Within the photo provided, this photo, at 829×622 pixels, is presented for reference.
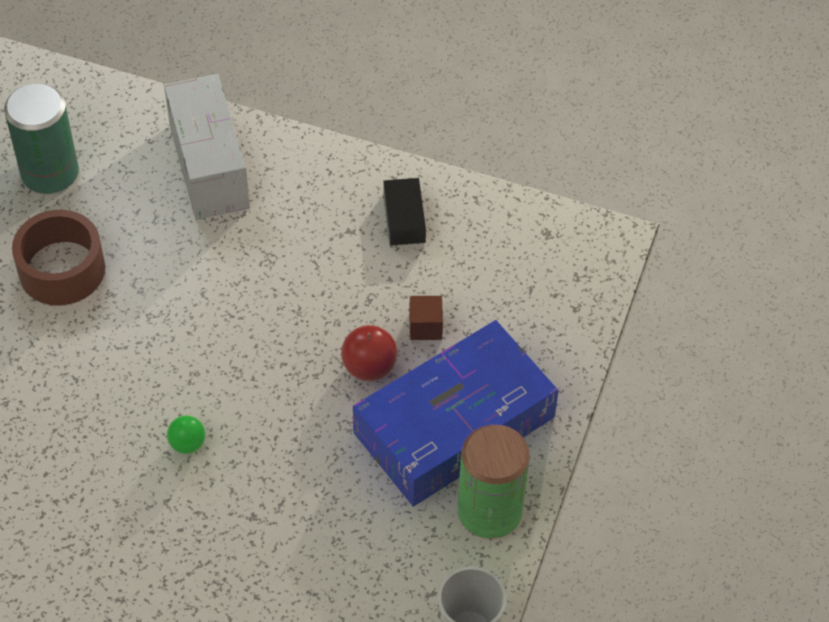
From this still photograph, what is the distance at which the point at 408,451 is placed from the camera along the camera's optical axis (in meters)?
1.918

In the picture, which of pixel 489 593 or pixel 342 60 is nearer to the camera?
pixel 489 593

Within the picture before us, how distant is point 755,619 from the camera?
270.0cm

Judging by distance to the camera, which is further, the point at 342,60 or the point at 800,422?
the point at 342,60

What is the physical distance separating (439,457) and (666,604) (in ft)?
2.969

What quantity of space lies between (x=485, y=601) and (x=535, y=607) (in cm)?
86.8

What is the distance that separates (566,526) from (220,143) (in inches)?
36.98

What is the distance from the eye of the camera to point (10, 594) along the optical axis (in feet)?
6.187

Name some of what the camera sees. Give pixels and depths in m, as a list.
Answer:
- can (492, 481): 1.828 m
- ball (185, 434): 1.947 m

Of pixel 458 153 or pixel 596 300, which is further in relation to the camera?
pixel 458 153

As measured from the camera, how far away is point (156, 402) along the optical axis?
79.18 inches

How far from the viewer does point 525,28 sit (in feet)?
10.884

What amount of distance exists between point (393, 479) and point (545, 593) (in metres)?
0.825

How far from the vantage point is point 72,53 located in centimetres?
327.2

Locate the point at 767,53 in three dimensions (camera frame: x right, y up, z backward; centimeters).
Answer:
(60.9, 44.3, -329.3)

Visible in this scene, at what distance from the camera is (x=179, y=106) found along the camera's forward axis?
2.140m

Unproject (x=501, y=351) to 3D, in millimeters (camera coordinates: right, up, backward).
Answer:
(90, -42, -1985)

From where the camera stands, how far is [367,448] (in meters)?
1.976
